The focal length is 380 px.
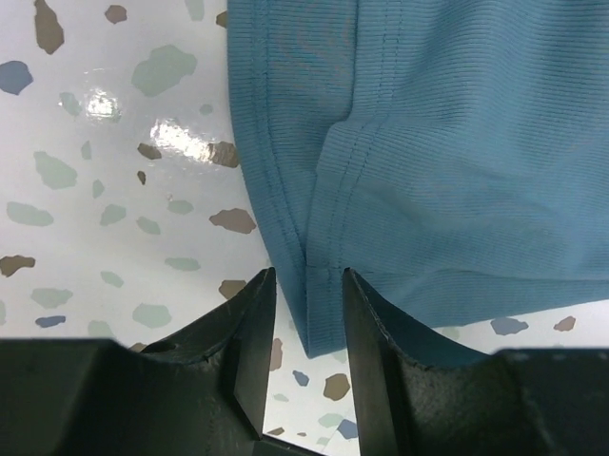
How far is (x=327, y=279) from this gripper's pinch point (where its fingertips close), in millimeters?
31

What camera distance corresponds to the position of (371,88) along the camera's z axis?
0.153 m

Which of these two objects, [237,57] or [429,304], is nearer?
[237,57]

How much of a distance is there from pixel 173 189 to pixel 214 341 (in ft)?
0.358

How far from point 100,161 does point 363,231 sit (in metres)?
0.122

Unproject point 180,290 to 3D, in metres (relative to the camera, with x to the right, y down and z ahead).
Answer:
(-0.066, 0.028, 0.187)

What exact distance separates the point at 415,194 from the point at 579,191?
0.252ft

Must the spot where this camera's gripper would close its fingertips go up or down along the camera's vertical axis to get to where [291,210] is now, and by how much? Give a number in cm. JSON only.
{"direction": "up", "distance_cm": 2.9}

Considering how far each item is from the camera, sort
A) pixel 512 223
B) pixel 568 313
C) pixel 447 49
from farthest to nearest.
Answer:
pixel 568 313
pixel 512 223
pixel 447 49

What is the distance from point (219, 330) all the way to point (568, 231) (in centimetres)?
16.9

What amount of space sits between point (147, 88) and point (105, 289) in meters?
0.101

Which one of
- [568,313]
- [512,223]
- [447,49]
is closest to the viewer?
[447,49]

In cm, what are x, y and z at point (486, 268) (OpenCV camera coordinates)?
(8.3, 1.6, 17.8)

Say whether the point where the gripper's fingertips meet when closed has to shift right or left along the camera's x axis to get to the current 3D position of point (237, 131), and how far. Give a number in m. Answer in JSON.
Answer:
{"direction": "left", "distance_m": 0.030}

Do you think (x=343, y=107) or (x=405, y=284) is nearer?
(x=343, y=107)

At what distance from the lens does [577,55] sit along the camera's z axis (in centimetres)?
14.3

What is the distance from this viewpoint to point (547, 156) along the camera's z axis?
0.513 ft

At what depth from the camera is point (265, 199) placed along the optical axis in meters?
0.167

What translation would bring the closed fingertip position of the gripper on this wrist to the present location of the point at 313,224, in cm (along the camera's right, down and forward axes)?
(0.2, -2.2, 2.0)

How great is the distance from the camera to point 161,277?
185 millimetres

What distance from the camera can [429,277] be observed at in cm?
18.3

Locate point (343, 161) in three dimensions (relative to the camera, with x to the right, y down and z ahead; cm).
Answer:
(1.3, -3.0, 15.5)

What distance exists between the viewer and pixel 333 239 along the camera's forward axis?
17.1cm

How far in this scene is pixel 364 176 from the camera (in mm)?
157

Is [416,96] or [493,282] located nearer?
[416,96]

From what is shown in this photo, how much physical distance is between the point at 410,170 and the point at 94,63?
137 mm

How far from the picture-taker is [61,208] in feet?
0.567
